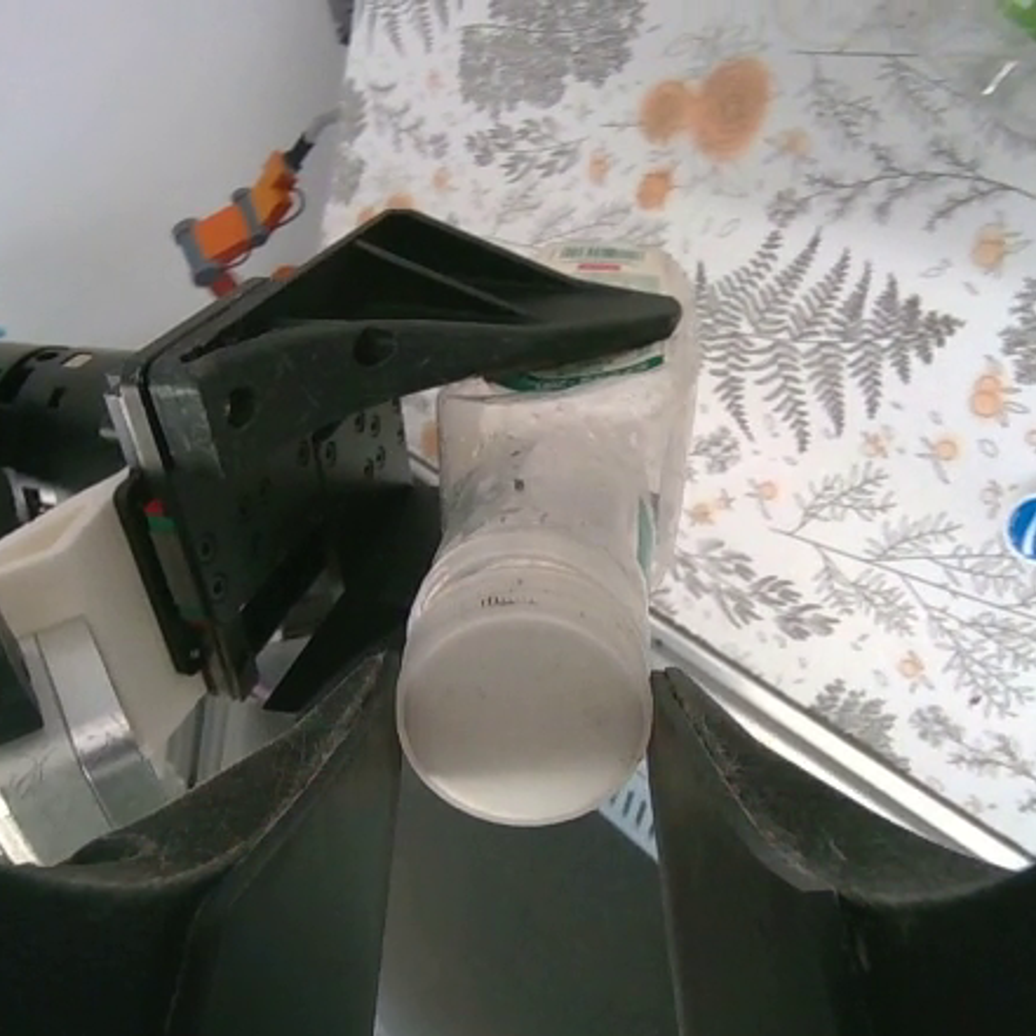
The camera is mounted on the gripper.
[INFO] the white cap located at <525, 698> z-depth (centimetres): 13.3
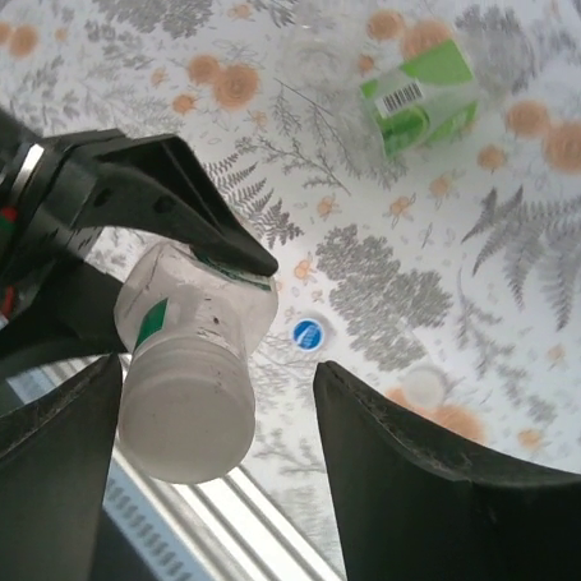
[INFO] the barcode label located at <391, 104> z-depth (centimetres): 37.6
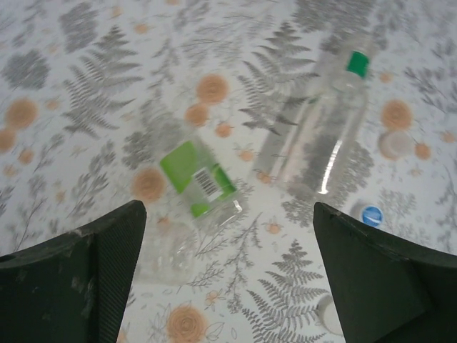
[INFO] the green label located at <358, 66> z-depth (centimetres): 31.6
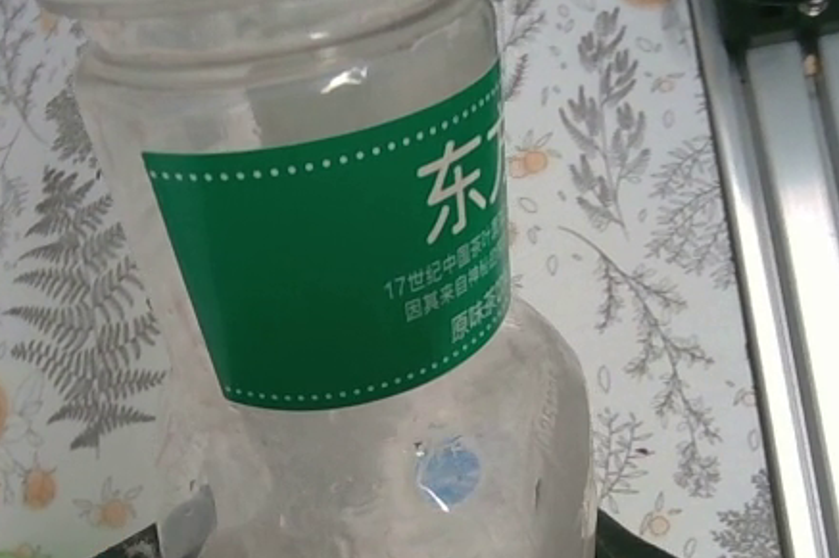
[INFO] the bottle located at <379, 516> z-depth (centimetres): 8.0
